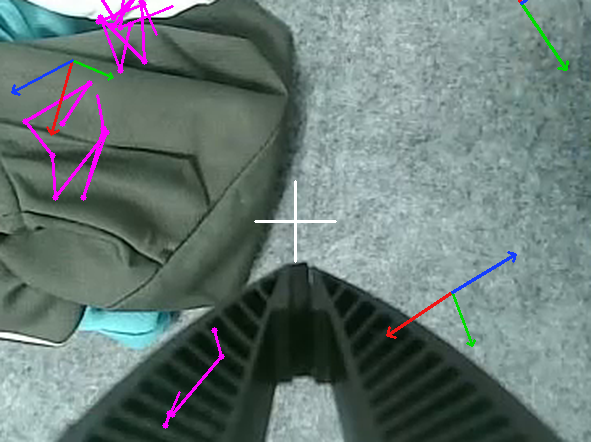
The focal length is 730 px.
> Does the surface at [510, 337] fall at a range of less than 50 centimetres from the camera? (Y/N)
Y
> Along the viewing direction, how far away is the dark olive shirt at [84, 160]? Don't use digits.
twenty-three centimetres
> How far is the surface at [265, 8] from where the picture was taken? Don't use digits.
twenty-six centimetres
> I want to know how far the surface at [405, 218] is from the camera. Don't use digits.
twenty-five centimetres
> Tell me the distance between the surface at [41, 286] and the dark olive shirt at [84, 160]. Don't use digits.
four centimetres
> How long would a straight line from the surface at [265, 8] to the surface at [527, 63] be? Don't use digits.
nine centimetres
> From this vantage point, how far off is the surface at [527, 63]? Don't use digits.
twenty-four centimetres
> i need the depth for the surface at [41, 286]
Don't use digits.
twenty-four centimetres
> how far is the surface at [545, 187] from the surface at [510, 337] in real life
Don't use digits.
five centimetres
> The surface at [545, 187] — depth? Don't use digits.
twenty-four centimetres
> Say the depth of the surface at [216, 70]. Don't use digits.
twenty-four centimetres
